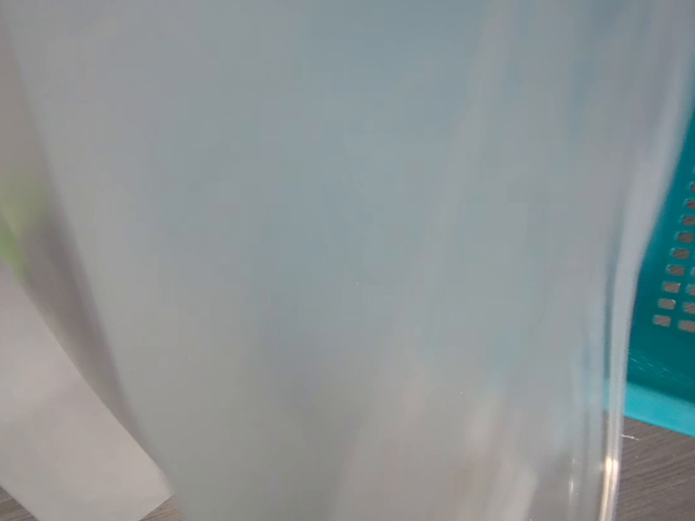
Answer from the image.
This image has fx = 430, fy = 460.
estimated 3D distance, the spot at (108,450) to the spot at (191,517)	5.8cm
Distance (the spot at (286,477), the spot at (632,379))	16.4cm
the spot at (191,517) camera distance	22.7cm
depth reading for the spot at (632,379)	20.4cm
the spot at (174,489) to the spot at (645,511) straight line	32.6cm
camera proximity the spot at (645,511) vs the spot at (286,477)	the spot at (286,477)
